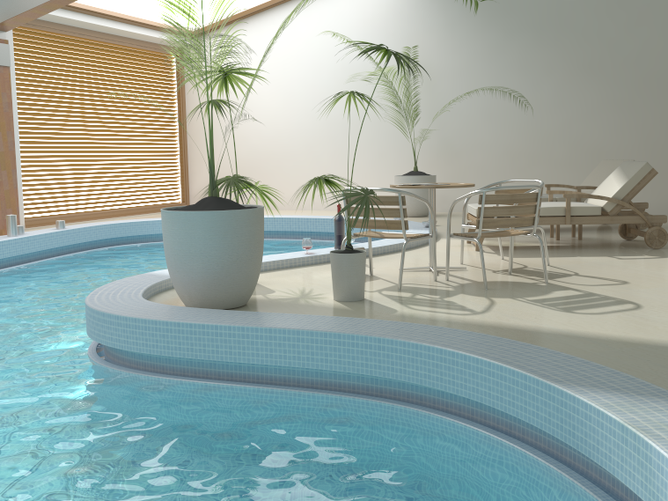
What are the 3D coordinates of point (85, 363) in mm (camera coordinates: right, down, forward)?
(-1500, 682, 4803)

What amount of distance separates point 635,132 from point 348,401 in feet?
30.5

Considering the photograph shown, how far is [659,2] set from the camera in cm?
1130

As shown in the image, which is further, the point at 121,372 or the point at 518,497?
the point at 121,372

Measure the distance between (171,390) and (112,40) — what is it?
10096 mm

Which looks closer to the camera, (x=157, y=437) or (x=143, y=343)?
(x=157, y=437)

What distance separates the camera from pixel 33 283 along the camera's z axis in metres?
8.00

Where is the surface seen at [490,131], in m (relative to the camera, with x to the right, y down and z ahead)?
(2.54, -1.93, 12.55)

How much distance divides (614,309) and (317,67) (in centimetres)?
982

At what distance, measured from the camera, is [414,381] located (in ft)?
12.3

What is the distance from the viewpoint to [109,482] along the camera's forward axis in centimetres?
302

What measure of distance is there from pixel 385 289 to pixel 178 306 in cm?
160

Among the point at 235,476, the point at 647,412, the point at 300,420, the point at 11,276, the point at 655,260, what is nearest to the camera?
the point at 647,412

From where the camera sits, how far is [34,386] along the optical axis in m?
4.33

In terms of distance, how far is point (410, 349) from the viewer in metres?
3.74

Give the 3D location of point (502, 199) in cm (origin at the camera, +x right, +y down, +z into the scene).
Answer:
(123, -37, 562)

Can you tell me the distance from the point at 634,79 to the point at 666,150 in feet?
3.84

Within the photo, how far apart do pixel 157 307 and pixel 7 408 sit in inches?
41.0

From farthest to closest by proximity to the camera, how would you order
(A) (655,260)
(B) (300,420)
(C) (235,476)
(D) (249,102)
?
(D) (249,102), (A) (655,260), (B) (300,420), (C) (235,476)

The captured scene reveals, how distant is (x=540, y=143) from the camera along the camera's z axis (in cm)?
1224

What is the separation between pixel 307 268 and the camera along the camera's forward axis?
268 inches

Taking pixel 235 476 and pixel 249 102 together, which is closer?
pixel 235 476

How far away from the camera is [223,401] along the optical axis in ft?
13.0
